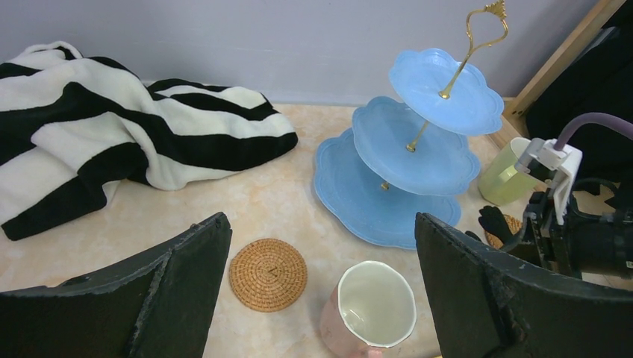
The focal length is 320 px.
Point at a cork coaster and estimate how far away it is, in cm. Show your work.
Location: (266, 268)
Opposite edges: (242, 301), (294, 249)
Span in the image = √((294 − 242)² + (301 − 249)²) = 74 px
Real span ≈ 9.6 cm
Depth = focal length × real span / span in the image = 320 × 9.6 / 74 = 41.5 cm
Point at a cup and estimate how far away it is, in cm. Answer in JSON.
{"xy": [368, 316], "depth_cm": 38.9}
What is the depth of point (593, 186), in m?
0.703
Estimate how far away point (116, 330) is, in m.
0.068
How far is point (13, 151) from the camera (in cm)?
36.1
